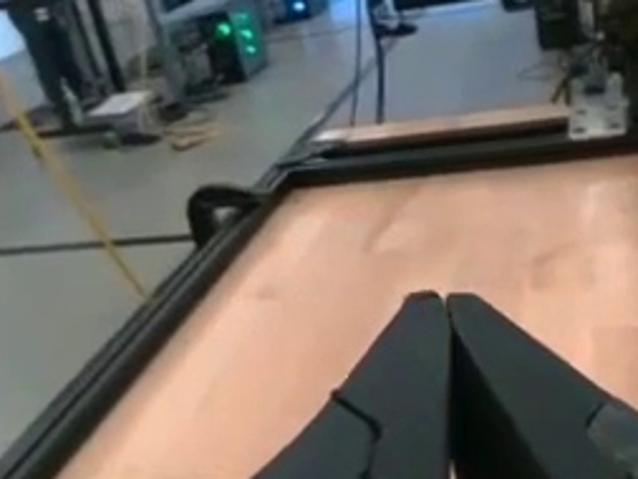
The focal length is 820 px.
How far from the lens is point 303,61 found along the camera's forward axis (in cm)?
520.5

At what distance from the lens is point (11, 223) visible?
3.723 meters

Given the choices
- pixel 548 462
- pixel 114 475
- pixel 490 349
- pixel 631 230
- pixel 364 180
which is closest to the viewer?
pixel 548 462

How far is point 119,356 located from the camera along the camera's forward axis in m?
0.580

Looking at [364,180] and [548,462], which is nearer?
[548,462]

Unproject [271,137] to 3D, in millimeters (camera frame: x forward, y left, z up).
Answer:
(3910, 222, 491)

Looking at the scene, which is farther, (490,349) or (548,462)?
(490,349)

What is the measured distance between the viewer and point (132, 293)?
9.076ft

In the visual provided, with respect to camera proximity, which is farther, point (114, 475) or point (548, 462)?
point (114, 475)

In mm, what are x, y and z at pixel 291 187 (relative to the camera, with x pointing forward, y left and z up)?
(846, 27, 54)

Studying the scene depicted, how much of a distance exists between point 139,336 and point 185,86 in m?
4.476

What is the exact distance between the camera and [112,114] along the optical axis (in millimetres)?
4459

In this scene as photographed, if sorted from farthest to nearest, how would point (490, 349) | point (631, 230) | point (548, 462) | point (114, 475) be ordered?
point (631, 230) > point (114, 475) > point (490, 349) > point (548, 462)

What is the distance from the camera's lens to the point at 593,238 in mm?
607

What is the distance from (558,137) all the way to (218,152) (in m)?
3.221

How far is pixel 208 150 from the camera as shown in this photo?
3972mm

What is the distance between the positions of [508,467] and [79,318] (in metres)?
2.729

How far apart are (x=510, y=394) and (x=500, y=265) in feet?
1.764

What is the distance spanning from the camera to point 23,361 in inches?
98.25

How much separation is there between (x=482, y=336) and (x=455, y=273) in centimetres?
52.5

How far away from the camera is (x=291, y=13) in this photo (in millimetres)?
5760

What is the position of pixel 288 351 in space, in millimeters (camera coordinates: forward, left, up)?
(564, 19, -76)

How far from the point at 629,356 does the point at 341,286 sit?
23.3 centimetres
